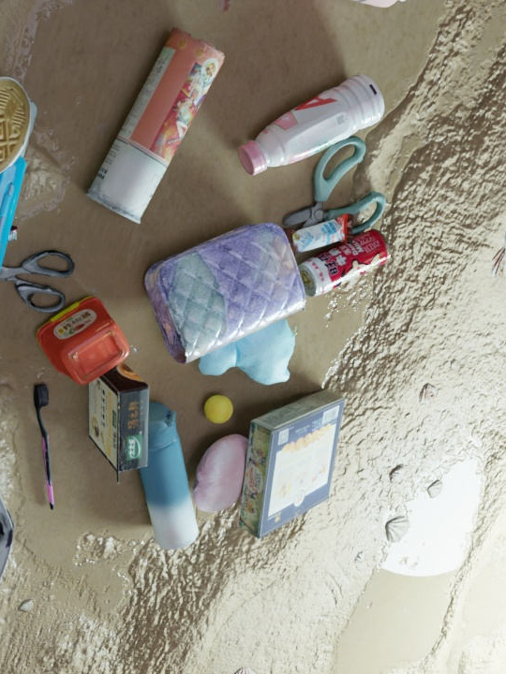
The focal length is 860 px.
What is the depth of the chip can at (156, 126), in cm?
98.7
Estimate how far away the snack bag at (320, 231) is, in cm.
117.9
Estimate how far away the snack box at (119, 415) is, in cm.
107.4
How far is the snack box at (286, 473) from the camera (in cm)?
128.4
